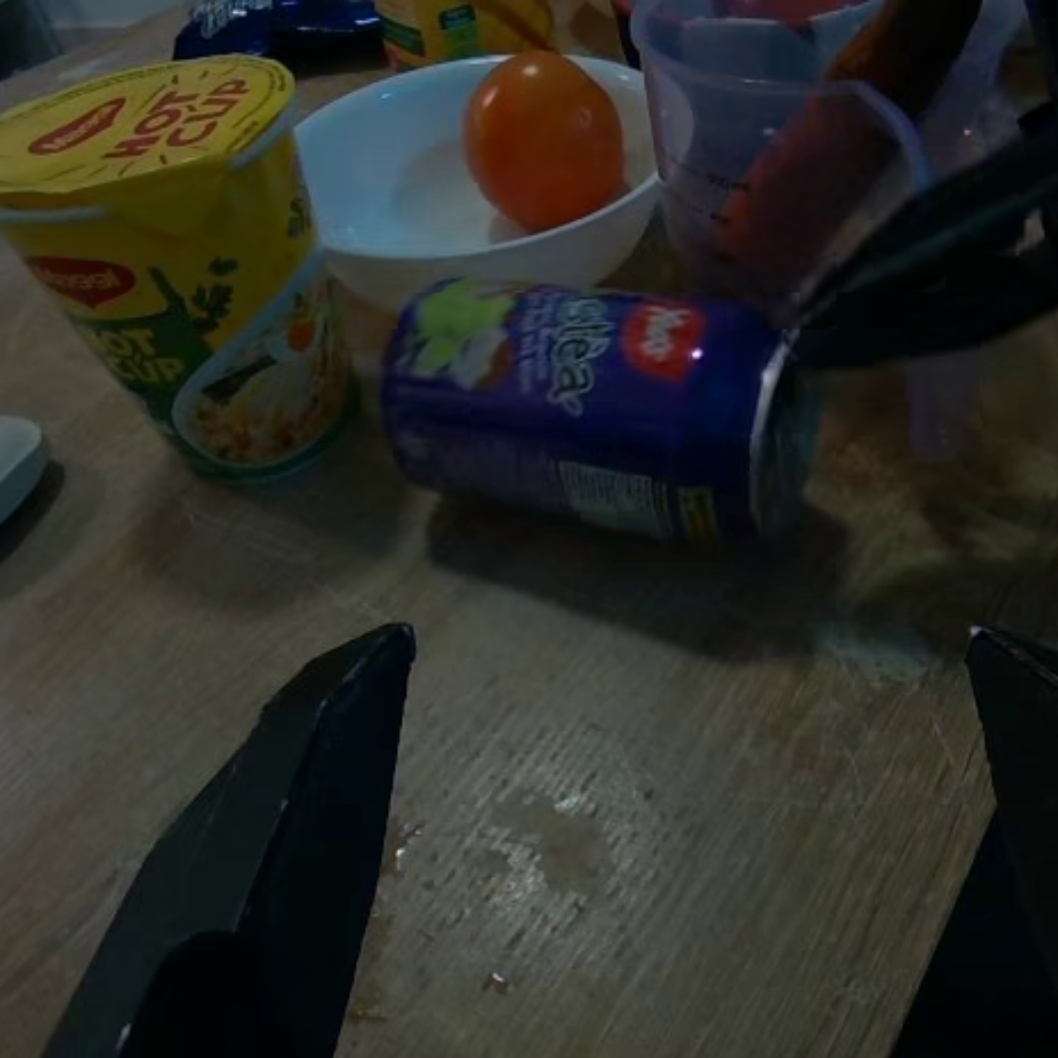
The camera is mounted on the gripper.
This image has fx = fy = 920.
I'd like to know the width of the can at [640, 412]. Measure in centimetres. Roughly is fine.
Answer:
approx. 6cm
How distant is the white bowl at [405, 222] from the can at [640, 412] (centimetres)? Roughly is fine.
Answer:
approx. 21cm
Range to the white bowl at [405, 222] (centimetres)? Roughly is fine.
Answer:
approx. 39cm
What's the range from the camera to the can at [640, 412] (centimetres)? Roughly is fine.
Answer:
approx. 23cm
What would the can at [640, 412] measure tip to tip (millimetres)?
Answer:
approx. 124mm
